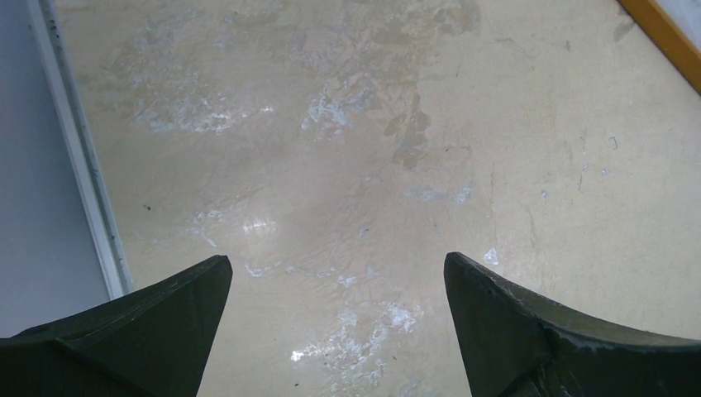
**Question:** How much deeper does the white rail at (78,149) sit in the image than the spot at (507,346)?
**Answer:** 9.1 in.

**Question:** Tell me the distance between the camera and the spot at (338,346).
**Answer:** 13.4 in.

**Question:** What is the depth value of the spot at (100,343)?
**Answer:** 2.8 in.

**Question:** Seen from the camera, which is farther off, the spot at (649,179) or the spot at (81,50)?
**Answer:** The spot at (649,179).

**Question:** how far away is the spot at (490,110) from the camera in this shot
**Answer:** 14.0 in.

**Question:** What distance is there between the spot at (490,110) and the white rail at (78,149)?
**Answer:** 15.5 in.

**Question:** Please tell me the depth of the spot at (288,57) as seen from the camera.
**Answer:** 13.2 in.

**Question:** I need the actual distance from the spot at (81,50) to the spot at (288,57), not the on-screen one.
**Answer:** 7.2 in.

